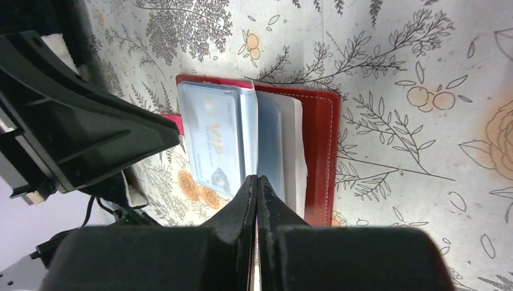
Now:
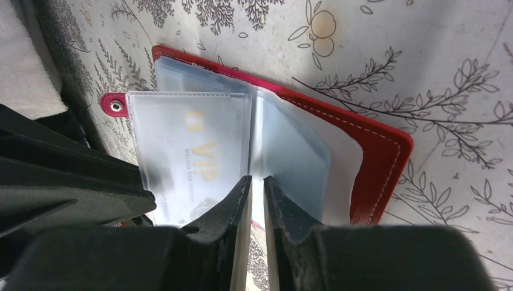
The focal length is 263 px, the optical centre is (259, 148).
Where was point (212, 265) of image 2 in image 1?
on the gripper
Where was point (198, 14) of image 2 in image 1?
[190, 51]
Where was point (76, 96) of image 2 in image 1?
hidden
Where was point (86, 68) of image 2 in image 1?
hidden
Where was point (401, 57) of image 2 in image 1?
[290, 49]
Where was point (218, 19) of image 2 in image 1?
[201, 52]
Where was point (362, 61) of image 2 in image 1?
[274, 56]
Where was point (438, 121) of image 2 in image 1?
[316, 80]
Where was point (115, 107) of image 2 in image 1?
hidden
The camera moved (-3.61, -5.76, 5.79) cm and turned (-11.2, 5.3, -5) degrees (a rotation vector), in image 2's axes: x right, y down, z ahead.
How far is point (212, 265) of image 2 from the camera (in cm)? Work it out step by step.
In image 1: it moves with the camera, so can't triangulate
Estimated depth ≈ 5.0 cm
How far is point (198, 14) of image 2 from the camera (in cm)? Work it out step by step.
In image 1: (190, 51)
Lens distortion: small
Without the rotation = (190, 51) rotated by (11.2, -5.3, 5) degrees = (167, -25)
Parallax in y = -25 − 14 = -39 px
Pixels from centre = -25 − 148 = -173 px
Depth = (focal length × move down − pixels from centre × move ahead) ÷ parallax = (263 × (-5.76) − (-173) × 5.79) ÷ (-39) = (-1514.88 − (-1001.67)) ÷ (-39) = -513.21 ÷ (-39) = 13.2 cm
